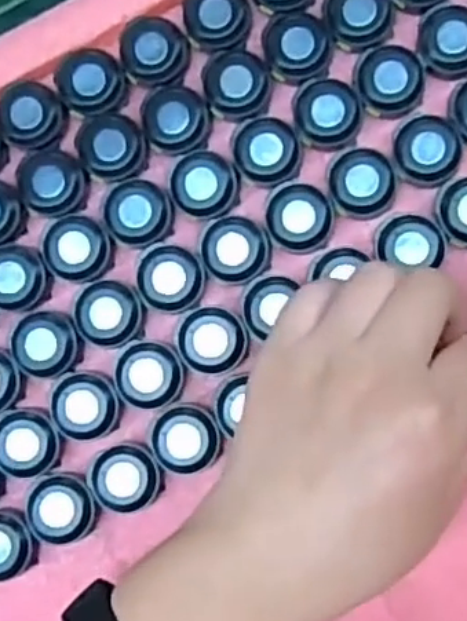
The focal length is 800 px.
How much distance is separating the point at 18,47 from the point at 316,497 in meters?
0.23

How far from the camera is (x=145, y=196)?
346 millimetres

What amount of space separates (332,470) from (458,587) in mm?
117

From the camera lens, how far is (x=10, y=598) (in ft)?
1.17

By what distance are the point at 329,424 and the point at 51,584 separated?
0.546 feet

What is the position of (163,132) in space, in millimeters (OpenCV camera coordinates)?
(-30, -76, 348)

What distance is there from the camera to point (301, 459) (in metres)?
0.26

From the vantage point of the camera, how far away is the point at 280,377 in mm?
275

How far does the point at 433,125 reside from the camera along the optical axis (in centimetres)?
33.1

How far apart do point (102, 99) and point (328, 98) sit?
0.10 meters

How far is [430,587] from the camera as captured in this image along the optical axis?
32.9cm

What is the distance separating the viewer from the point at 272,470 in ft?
0.86

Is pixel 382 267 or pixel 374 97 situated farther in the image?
pixel 374 97

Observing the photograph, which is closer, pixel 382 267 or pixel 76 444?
pixel 382 267

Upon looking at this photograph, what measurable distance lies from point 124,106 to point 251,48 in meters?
0.06

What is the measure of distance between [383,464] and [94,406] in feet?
0.47

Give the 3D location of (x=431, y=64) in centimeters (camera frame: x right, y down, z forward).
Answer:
(8.5, -10.5, 33.5)

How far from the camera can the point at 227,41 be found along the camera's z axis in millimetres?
348

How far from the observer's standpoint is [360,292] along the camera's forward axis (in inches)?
10.88

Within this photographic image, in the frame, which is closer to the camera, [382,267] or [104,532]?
[382,267]

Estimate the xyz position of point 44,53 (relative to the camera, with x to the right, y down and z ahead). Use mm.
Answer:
(-81, -112, 356)
